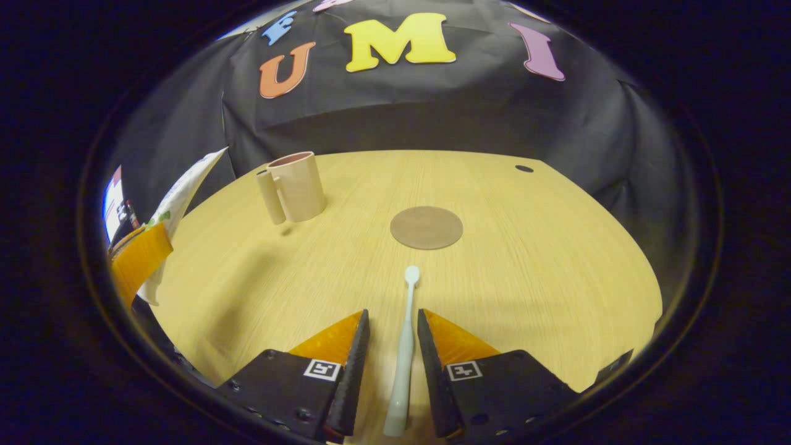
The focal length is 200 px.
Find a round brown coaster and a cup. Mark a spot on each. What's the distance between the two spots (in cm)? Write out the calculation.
Round brown coaster: at (427, 227), depth ≈ 26.2 cm
Cup: at (289, 181), depth ≈ 24.2 cm
Difference across the image ≈ 20.5 cm
Depth difference = 26.2 - 24.2 = 2.0 cm
Distance = √(difference across the image² + depth difference²) = √(20.5² + 2.0²) = 20.6 cm
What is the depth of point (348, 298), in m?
0.176
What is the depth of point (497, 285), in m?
0.176
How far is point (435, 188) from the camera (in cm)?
36.6
